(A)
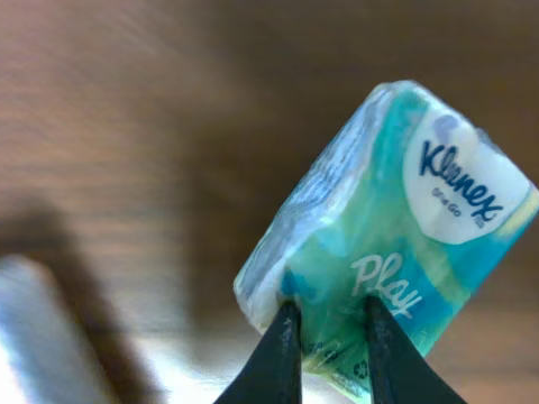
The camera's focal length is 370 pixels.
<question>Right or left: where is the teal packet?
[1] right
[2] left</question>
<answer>[1]</answer>
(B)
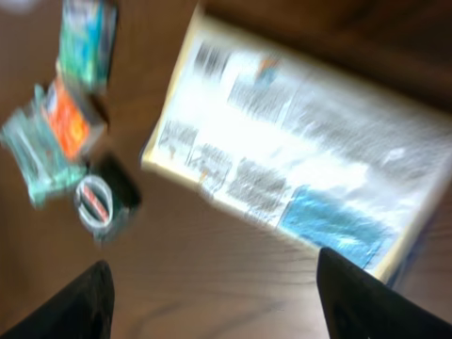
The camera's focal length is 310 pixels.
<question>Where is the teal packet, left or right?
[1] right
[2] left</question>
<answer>[2]</answer>
